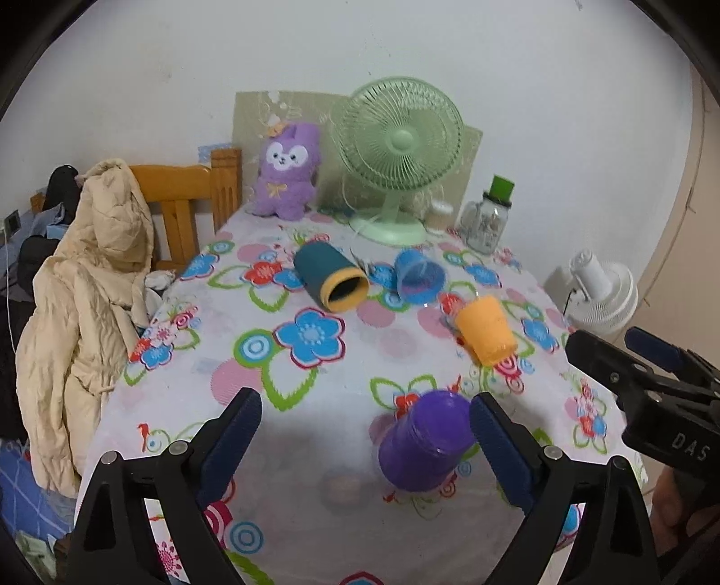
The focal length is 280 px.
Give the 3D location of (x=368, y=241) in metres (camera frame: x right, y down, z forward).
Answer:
(0.011, -0.145, 0.538)

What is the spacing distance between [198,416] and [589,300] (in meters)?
1.01

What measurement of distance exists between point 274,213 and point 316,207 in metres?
0.12

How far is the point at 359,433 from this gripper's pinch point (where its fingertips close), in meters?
0.13

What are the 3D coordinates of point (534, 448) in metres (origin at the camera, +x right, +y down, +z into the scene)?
(0.055, 0.043, 0.068)

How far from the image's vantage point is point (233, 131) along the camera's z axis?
494mm

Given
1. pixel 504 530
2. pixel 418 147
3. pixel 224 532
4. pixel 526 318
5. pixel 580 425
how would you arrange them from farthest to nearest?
1. pixel 526 318
2. pixel 418 147
3. pixel 580 425
4. pixel 504 530
5. pixel 224 532

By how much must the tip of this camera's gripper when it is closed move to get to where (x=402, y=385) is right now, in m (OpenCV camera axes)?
(0.042, 0.042, 0.158)

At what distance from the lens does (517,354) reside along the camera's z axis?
0.35 metres

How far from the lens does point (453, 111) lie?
13.59 inches

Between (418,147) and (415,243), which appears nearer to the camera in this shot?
(418,147)

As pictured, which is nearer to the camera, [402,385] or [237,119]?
[402,385]

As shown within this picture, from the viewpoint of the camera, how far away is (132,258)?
1.664 ft

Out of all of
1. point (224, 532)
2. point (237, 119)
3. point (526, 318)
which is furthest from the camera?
point (237, 119)

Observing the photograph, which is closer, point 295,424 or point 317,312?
point 295,424

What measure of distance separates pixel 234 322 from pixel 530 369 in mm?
401

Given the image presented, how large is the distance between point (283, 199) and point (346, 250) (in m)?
0.18

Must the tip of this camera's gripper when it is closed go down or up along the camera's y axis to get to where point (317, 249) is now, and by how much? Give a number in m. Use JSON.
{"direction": "up", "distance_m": 0.125}

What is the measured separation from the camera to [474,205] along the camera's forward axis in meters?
0.63

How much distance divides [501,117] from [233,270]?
70.1 cm

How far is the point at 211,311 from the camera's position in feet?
1.05

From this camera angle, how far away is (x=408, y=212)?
67.1 cm

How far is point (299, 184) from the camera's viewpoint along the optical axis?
52.2 cm

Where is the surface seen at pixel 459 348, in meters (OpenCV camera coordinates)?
(0.127, 0.046, 0.346)

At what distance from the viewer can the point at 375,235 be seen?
1.783ft

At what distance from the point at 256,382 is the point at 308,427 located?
2.81 inches

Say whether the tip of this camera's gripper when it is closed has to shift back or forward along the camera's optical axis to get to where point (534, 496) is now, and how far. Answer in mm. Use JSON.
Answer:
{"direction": "back", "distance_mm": 75}
